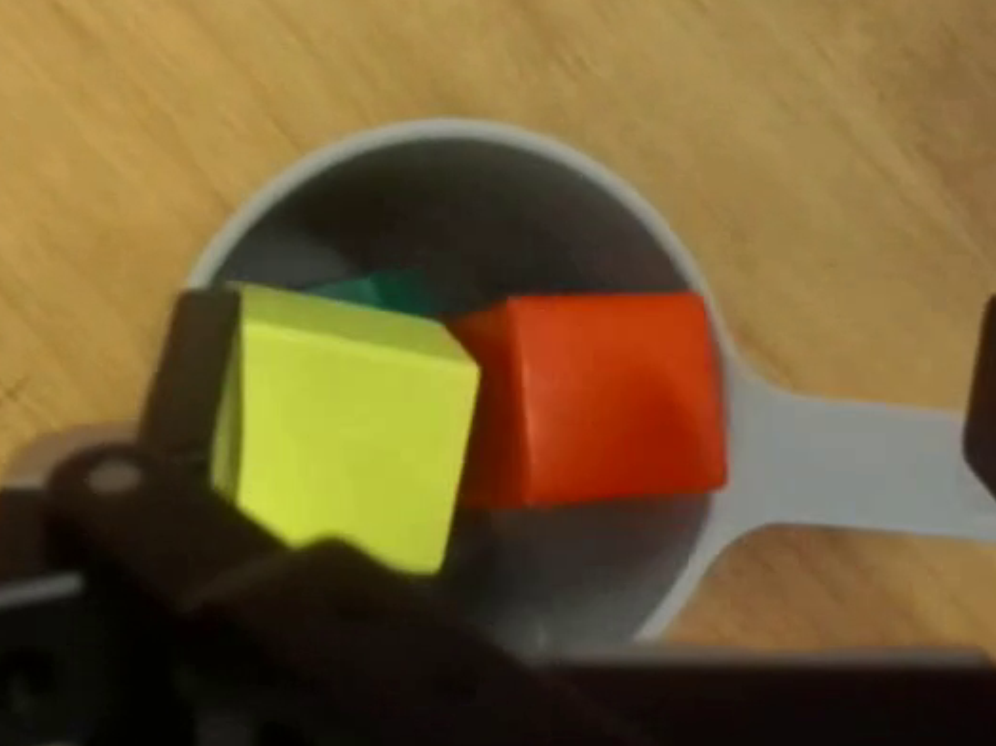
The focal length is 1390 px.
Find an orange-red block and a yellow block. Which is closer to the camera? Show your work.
Orange-red block: at (596, 405), depth ≈ 19.2 cm
Yellow block: at (344, 424), depth ≈ 17.2 cm
Depths: 17.2 < 19.2
Closer to the camera: yellow block
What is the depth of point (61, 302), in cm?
24.1
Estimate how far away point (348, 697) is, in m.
0.084
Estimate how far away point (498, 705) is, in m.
0.083
